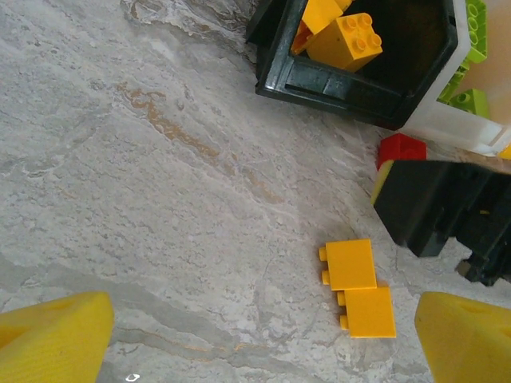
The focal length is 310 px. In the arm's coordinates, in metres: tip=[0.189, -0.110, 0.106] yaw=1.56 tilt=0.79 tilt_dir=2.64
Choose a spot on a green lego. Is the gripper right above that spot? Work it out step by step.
Green lego: pixel (473, 101)
Going straight down, the gripper lands at: (191, 288)
Error right in the image ≈ 0.237 m
Error up in the image ≈ 0.154 m
Image right, in the arm's axes = (cos(yaw), sin(yaw)) = (cos(1.56), sin(1.56)) = (0.011, 1.000)
Image up, in the arm's axes = (-sin(yaw), cos(yaw)) = (-1.000, 0.011)
Move = error right · image right + error up · image up = 0.237 · (0.011, 1.000) + 0.154 · (-1.000, 0.011) = (-0.151, 0.239) m
New position = tip + move = (0.189, -0.110) + (-0.151, 0.239) = (0.038, 0.129) m
Length of the move = √((-0.151)² + 0.239²) = 0.283 m
Lined up (within 0.02 m)? 0.283 ≥ 0.02, so no
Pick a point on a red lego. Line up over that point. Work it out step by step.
Red lego: pixel (398, 147)
Going straight down, the gripper lands at: (191, 288)
Error right in the image ≈ 0.152 m
Error up in the image ≈ 0.102 m
Image right, in the arm's axes = (cos(yaw), sin(yaw)) = (cos(1.56), sin(1.56)) = (0.011, 1.000)
Image up, in the arm's axes = (-sin(yaw), cos(yaw)) = (-1.000, 0.011)
Move = error right · image right + error up · image up = 0.152 · (0.011, 1.000) + 0.102 · (-1.000, 0.011) = (-0.100, 0.153) m
New position = tip + move = (0.189, -0.110) + (-0.100, 0.153) = (0.089, 0.043) m
Length of the move = √((-0.100)² + 0.153²) = 0.183 m
Lined up before the move (within 0.02 m)? 0.183 ≥ 0.02, so no
